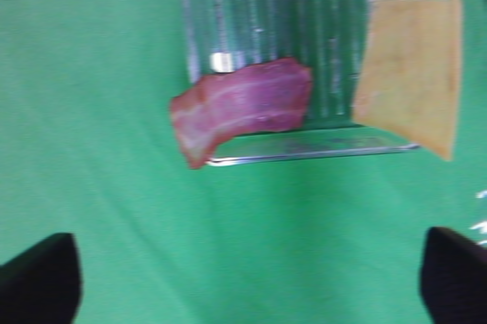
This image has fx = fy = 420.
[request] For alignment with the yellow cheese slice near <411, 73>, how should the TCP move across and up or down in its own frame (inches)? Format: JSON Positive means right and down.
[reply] {"right_in": 3.8, "down_in": -1.0}
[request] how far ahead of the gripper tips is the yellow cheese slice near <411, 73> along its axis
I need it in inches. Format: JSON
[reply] {"result_in": 5.6}
